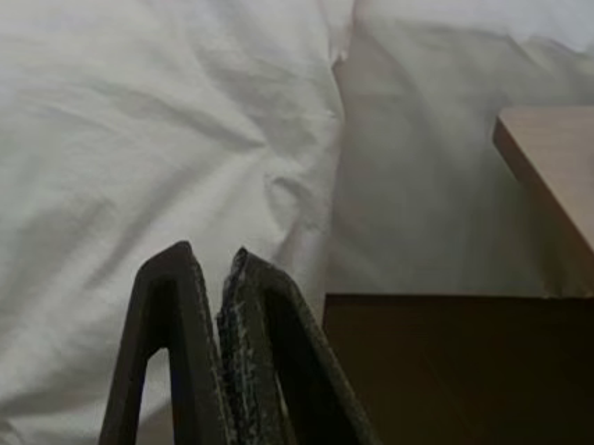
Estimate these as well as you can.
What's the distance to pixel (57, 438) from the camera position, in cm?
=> 57.5 centimeters.
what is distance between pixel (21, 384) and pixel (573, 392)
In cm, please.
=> 63.3 centimeters.
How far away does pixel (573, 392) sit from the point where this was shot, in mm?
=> 984 millimeters.
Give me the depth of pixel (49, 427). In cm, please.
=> 57.1 centimeters.
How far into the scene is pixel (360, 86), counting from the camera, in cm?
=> 66.2 centimeters.
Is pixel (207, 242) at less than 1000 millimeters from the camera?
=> Yes.
